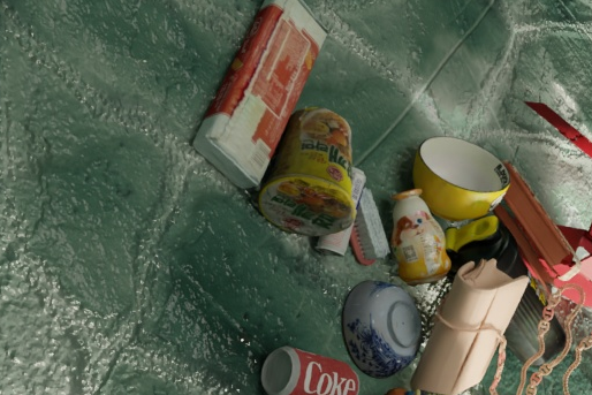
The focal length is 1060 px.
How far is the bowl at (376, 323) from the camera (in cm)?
117.9
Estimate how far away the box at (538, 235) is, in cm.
132.0
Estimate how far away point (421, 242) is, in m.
1.190
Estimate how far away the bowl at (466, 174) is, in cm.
127.2
